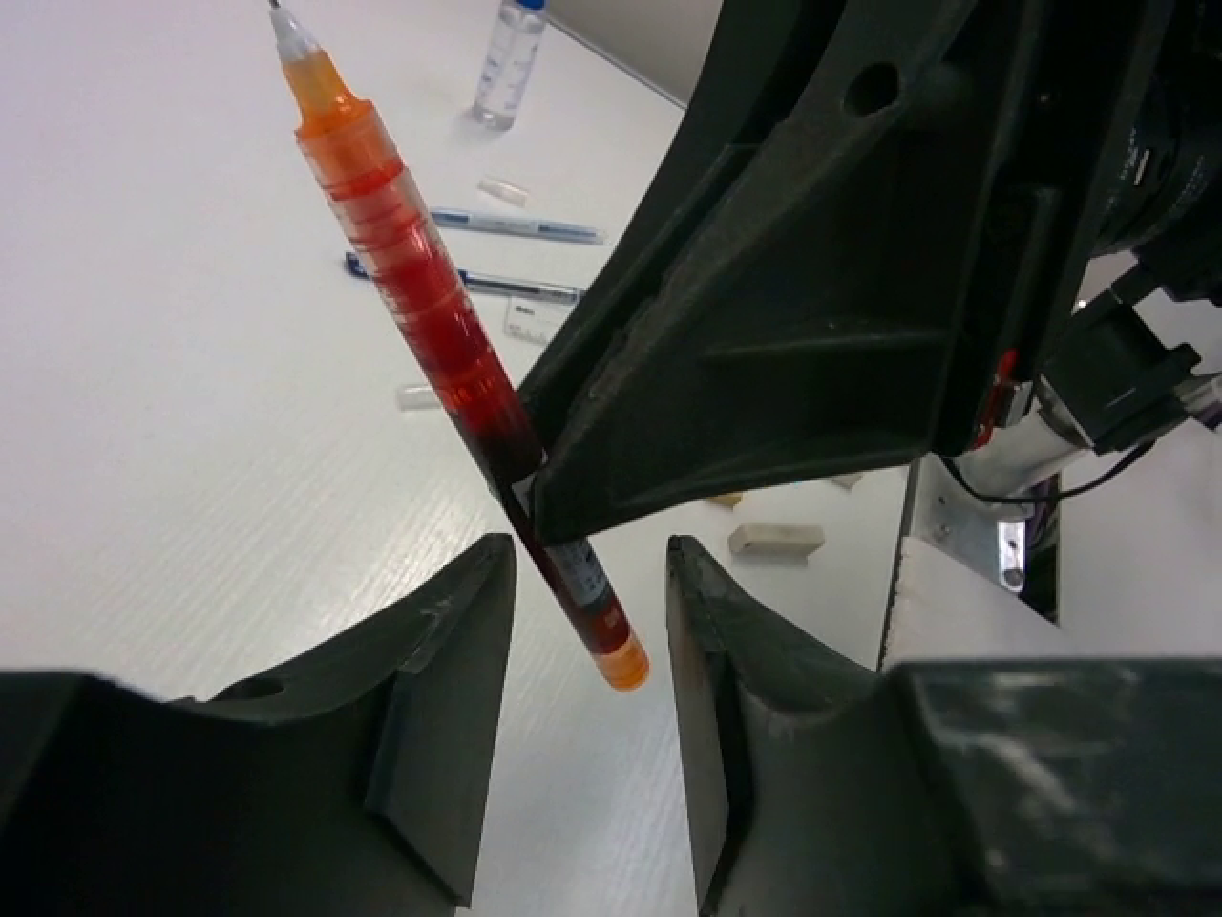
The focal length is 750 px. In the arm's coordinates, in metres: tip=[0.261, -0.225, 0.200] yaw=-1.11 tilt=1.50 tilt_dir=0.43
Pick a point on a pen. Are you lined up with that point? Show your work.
Pen: at (499, 224)
Spot straight below the gripper: (587, 550)
Offset right in the picture ≈ -0.001 m
Offset up in the picture ≈ 0.342 m
Picture right, in the arm's axes = (cos(yaw), sin(yaw)) = (cos(-1.11), sin(-1.11)) = (0.445, -0.896)
Picture up, in the arm's axes = (-sin(yaw), cos(yaw)) = (0.896, 0.445)
Move = offset right * picture right + offset up * picture up = -0.001 * (0.445, -0.896) + 0.342 * (0.896, 0.445) = (0.306, 0.153) m
Goal = tip + move = (0.261, -0.225) + (0.306, 0.153) = (0.567, -0.072) m
Distance to move = sqrt(0.306^2 + 0.153^2) = 0.342 m
Lined up (within 0.02 m)? 0.342 >= 0.02, so no
